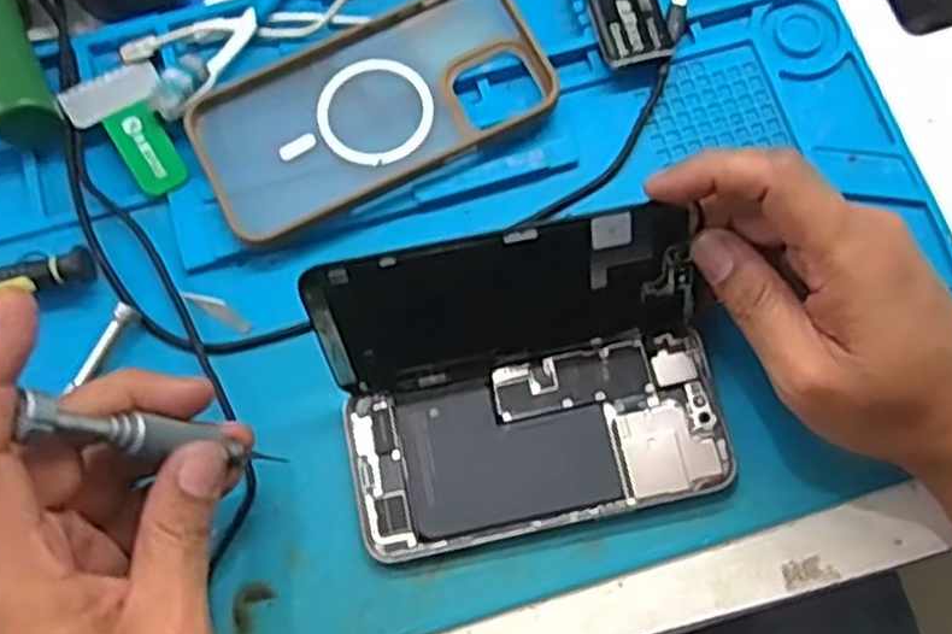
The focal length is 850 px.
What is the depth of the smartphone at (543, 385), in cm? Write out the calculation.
Edges: (343, 421), (703, 347)
Physical span parallel to the image plane ≈ 14.7 cm
Span in the image = sqrt((703 - 343)^2 + (421 - 347)^2) = 368 px
Depth = focal length * physical span / span in the image = 850 * 14.7 / 368 = 34.0 cm
